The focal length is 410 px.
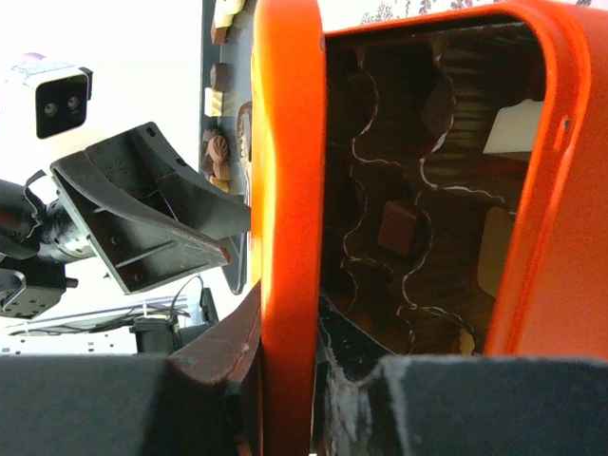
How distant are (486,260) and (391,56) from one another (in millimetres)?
87

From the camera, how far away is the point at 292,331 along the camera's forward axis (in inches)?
3.46

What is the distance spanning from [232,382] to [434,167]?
0.102 meters

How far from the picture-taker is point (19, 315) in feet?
1.203

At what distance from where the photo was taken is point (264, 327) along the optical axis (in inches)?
3.48

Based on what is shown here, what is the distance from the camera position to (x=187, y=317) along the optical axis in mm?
819

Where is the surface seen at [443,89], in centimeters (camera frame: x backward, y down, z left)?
(-16.7, -5.5, -5.6)

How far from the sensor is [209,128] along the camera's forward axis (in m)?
0.584

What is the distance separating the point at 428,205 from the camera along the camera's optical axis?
0.470 ft

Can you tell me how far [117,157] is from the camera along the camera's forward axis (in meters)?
0.295

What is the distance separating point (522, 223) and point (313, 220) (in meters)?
0.049

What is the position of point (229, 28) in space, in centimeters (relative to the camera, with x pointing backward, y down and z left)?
(-49.5, -24.2, 9.1)

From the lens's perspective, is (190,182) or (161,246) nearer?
(161,246)

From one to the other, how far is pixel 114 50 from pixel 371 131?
0.617 meters

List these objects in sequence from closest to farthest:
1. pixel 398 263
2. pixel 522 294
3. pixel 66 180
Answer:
pixel 522 294, pixel 398 263, pixel 66 180

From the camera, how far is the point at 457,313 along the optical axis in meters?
0.145
